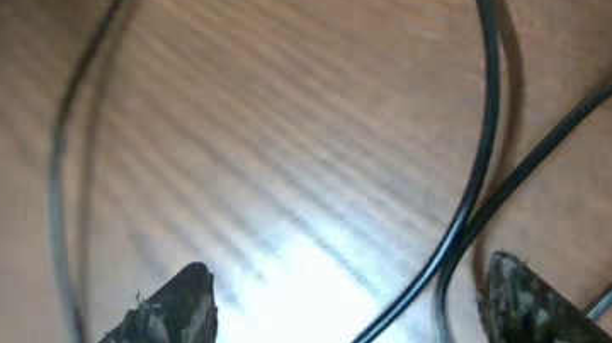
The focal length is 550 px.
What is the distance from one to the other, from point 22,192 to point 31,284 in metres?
0.05

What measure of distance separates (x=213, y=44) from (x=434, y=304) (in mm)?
135

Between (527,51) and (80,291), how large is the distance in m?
0.23

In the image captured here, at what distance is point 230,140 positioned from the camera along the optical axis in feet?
0.75

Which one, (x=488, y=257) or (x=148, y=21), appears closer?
(x=488, y=257)

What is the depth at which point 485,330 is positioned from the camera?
0.19 meters

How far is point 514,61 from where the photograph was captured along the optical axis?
7.09 inches

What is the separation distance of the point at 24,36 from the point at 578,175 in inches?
10.21

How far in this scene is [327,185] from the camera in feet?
0.70

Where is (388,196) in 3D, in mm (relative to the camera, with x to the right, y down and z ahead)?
(31, 9, 204)

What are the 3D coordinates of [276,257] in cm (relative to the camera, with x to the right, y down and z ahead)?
(-1.1, 3.4, 22.6)

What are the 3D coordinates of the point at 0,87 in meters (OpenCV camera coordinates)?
(-0.155, -0.043, 0.286)

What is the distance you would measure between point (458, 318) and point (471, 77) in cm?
8.5

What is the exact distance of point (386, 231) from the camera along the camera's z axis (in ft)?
0.67

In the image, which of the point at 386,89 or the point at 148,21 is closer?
the point at 386,89

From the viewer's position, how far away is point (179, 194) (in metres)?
0.24

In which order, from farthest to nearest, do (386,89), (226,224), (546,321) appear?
(226,224) > (386,89) > (546,321)

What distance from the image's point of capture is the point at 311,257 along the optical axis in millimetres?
219

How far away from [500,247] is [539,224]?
0.050ft

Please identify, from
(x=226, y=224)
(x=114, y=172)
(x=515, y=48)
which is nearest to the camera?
(x=515, y=48)

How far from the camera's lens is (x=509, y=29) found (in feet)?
0.59

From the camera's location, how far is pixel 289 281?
224 millimetres
